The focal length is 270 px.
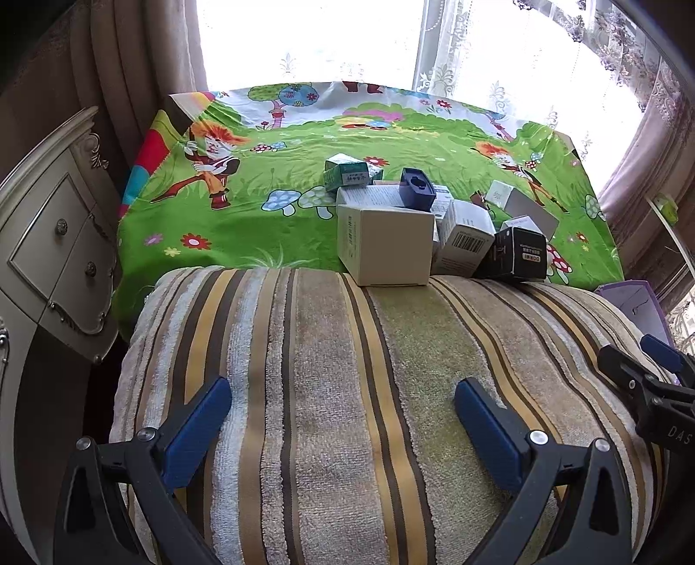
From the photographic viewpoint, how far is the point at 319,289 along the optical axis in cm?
16.4

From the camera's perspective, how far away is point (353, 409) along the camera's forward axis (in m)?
0.10

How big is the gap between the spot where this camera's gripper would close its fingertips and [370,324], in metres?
0.03

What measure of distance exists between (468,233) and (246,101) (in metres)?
0.61

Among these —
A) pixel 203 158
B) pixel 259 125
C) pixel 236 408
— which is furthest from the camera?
pixel 259 125

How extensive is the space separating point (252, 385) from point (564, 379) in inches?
6.33

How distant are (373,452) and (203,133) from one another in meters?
0.52

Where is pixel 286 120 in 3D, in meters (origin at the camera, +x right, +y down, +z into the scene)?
(-0.126, -0.402, 0.490)

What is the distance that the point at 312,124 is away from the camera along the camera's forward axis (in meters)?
0.47

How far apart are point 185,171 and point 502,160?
615mm

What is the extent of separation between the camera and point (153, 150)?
0.893ft

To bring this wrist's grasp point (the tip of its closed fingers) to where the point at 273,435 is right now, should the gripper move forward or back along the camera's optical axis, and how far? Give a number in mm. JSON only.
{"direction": "back", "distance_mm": 40}

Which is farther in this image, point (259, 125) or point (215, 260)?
point (259, 125)

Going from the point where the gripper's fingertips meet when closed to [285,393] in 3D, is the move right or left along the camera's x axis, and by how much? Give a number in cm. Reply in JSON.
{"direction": "left", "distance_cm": 2.4}

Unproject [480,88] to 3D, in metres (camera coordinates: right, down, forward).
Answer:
(0.412, -0.633, 0.532)

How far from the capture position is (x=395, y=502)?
0.229ft

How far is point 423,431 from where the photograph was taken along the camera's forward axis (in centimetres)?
9.2

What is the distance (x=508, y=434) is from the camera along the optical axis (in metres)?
0.07

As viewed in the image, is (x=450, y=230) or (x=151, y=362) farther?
(x=450, y=230)

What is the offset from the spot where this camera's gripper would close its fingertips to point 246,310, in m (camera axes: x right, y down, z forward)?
(-0.052, -0.029, 0.010)

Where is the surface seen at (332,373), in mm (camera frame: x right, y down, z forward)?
(-4, 31, 113)

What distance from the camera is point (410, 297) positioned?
0.540 ft

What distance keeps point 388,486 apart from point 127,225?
0.35 meters

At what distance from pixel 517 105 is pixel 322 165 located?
73.1cm

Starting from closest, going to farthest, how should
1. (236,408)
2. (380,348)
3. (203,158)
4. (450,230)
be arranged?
(236,408) → (380,348) → (450,230) → (203,158)

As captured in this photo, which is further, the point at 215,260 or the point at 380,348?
the point at 215,260

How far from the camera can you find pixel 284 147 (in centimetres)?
40.3
